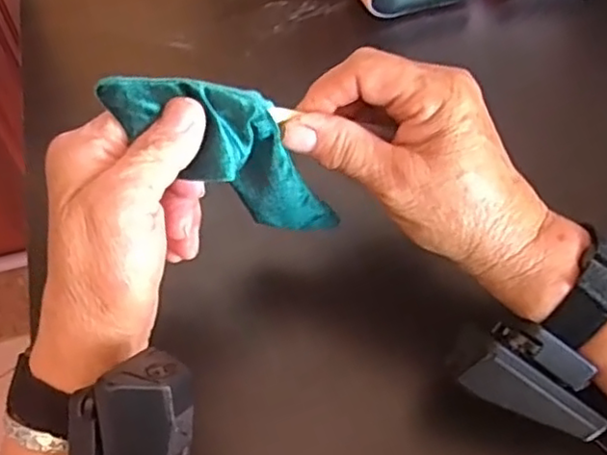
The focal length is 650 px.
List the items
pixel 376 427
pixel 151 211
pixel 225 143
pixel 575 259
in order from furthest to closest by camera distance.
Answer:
1. pixel 376 427
2. pixel 575 259
3. pixel 225 143
4. pixel 151 211

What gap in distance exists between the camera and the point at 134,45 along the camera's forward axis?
1.600 ft

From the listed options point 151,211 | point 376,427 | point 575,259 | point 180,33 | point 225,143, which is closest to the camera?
point 151,211

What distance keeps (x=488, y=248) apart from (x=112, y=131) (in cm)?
17.5

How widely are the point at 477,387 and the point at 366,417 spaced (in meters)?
0.104

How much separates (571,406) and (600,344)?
31 millimetres

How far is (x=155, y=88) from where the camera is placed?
0.258 m

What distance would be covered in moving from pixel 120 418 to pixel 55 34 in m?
0.360

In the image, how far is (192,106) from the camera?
260 mm

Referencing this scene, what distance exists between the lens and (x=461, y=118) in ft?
0.971

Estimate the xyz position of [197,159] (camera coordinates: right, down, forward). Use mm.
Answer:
(-45, -28, 268)

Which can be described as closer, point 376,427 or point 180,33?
point 376,427

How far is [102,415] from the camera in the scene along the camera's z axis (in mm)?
229

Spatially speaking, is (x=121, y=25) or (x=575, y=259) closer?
(x=575, y=259)

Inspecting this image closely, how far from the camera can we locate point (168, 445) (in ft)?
0.757

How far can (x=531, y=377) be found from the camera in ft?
1.014

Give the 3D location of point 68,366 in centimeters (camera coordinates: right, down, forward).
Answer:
(-9.4, 5.5, 24.7)

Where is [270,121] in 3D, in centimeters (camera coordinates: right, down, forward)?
(-1.6, -4.8, 29.8)

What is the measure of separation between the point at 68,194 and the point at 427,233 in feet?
0.534

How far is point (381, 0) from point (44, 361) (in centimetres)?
35.5

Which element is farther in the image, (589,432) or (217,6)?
(217,6)

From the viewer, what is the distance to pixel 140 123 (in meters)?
0.258

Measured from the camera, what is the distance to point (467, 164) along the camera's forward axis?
0.969ft
